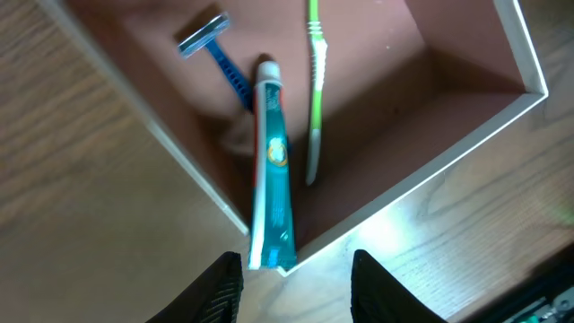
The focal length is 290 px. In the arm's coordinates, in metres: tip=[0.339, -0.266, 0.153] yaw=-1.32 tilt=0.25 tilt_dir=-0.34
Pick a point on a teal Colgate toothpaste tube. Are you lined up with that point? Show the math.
Teal Colgate toothpaste tube: pixel (272, 255)
Where the gripper would land: (267, 182)
Offset right in the picture ≈ 0.001 m
Offset up in the picture ≈ -0.037 m
Picture right, in the arm's axes = (cos(yaw), sin(yaw)) = (cos(-1.32), sin(-1.32)) = (0.248, -0.969)
Picture up, in the arm's axes = (-sin(yaw), cos(yaw)) = (0.969, 0.248)
Move = offset right · picture right + offset up · picture up = 0.001 · (0.248, -0.969) + (-0.037) · (0.969, 0.248) = (-0.036, -0.010) m
New position = tip + move = (0.339, -0.266) + (-0.036, -0.010) = (0.303, -0.276) m
Length of the move = √((-0.036)² + (-0.010)²) = 0.037 m
Lined up (within 0.02 m)? 0.037 ≥ 0.02, so no
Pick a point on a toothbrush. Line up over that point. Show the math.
Toothbrush: pixel (316, 31)
Where the gripper would land: (267, 182)
Offset right in the picture ≈ 0.043 m
Offset up in the picture ≈ 0.097 m
Picture right, in the arm's axes = (cos(yaw), sin(yaw)) = (cos(-1.32), sin(-1.32)) = (0.248, -0.969)
Picture up, in the arm's axes = (-sin(yaw), cos(yaw)) = (0.969, 0.248)
Move = offset right · picture right + offset up · picture up = 0.043 · (0.248, -0.969) + 0.097 · (0.969, 0.248) = (0.105, -0.018) m
New position = tip + move = (0.339, -0.266) + (0.105, -0.018) = (0.444, -0.284) m
Length of the move = √(0.105² + (-0.018)²) = 0.107 m
Lined up before the move (within 0.02 m)? 0.107 ≥ 0.02, so no
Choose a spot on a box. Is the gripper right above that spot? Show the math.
Box: pixel (433, 76)
Where the gripper would land: (267, 182)
Offset right in the picture ≈ 0.147 m
Offset up in the picture ≈ 0.067 m
Picture right, in the arm's axes = (cos(yaw), sin(yaw)) = (cos(-1.32), sin(-1.32)) = (0.248, -0.969)
Picture up, in the arm's axes = (-sin(yaw), cos(yaw)) = (0.969, 0.248)
Move = offset right · picture right + offset up · picture up = 0.147 · (0.248, -0.969) + 0.067 · (0.969, 0.248) = (0.101, -0.126) m
New position = tip + move = (0.339, -0.266) + (0.101, -0.126) = (0.440, -0.392) m
Length of the move = √(0.101² + (-0.126)²) = 0.161 m
Lined up (within 0.02 m)? 0.161 ≥ 0.02, so no
